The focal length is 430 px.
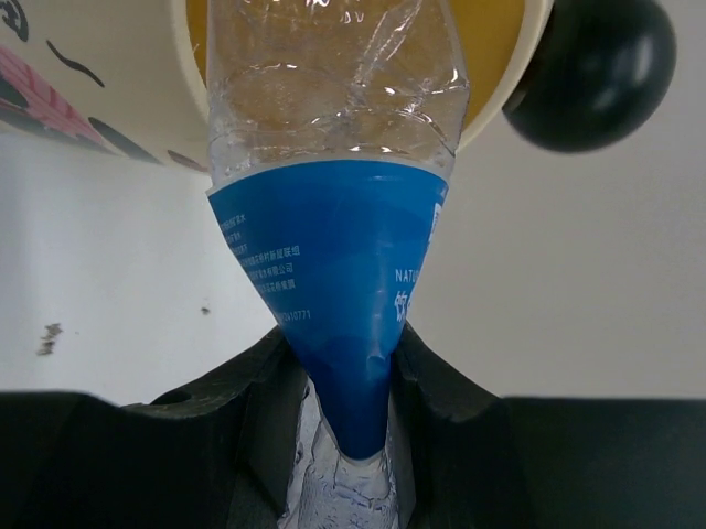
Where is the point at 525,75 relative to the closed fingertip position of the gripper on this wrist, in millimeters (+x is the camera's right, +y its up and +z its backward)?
(77, 101, -39)

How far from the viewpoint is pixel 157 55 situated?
14.2 cm

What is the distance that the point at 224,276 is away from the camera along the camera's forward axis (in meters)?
0.530

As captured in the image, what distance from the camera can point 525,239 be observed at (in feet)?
1.635

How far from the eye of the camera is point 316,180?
9.7 cm

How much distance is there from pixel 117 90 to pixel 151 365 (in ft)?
1.242

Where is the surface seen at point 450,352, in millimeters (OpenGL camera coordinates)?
(117, -121, -579)

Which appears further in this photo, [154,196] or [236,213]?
[154,196]

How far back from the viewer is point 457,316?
56.4cm

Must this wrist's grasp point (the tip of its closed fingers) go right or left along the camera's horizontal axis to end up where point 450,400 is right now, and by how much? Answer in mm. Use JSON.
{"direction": "right", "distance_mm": 21}

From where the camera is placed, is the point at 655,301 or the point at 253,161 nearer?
the point at 253,161

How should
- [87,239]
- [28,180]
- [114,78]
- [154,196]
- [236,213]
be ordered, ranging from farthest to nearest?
[154,196]
[87,239]
[28,180]
[114,78]
[236,213]

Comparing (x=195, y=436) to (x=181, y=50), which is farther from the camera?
(x=181, y=50)

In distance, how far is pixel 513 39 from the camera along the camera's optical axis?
174 millimetres

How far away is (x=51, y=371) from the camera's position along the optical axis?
0.380 m

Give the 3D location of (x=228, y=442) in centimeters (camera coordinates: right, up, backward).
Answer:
(-2.0, -2.7, -6.4)

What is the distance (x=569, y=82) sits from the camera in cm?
18.1

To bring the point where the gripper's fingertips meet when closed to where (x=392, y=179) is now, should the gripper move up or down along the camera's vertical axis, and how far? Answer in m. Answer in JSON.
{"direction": "up", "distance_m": 0.038}

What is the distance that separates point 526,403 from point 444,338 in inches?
22.18

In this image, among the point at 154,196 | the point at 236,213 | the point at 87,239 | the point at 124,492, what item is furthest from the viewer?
the point at 154,196

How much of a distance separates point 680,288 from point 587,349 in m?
0.113

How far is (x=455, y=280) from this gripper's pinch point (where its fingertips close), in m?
0.424

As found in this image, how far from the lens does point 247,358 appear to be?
97 mm

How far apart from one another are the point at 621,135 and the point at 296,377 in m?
0.181

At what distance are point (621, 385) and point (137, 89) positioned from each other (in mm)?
524

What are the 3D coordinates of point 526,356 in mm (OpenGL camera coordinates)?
(199, -116, -525)
